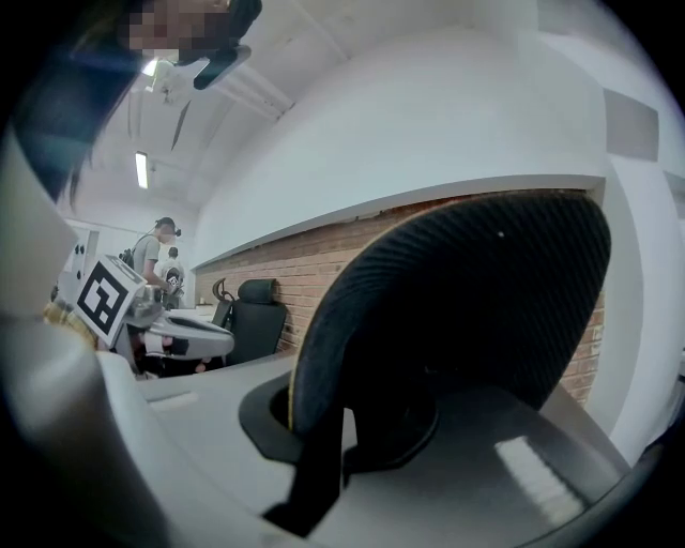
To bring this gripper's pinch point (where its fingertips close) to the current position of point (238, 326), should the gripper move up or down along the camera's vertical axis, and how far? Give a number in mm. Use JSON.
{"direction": "down", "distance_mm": 351}

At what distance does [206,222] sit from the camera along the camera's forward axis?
81.91 inches

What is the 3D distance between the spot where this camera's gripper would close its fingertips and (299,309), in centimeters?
85.8

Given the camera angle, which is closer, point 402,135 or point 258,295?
point 402,135

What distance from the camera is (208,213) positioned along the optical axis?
2.076 meters

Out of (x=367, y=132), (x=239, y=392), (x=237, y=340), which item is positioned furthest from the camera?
(x=237, y=340)

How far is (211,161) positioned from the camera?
176.4cm

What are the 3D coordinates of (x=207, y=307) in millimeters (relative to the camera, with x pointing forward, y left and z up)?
(1516, 1638, -455)

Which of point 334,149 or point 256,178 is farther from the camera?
point 256,178

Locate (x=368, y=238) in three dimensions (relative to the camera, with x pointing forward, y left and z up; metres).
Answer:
(0.708, -0.098, 0.138)

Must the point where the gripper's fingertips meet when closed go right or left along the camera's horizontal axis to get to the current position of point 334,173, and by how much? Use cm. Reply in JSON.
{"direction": "left", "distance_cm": 4.9}

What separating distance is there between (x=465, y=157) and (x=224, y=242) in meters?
1.921

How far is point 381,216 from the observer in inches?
26.92

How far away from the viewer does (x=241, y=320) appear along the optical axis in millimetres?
972

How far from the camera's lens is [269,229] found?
2.998 ft

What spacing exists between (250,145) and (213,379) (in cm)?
216.6

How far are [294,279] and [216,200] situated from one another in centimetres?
210.4

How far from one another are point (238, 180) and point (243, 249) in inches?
33.01

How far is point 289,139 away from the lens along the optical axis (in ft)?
3.087

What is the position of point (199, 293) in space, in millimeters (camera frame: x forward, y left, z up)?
(2606, 3013, -509)

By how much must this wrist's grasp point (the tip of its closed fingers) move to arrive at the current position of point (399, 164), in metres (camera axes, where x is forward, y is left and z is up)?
(0.399, -0.197, 0.430)

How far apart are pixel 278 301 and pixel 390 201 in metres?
0.890

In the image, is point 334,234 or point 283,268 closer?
point 334,234

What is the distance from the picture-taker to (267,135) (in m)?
1.208

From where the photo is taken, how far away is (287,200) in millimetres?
841

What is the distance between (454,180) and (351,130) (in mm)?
561

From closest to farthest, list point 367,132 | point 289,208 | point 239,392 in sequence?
point 239,392, point 367,132, point 289,208
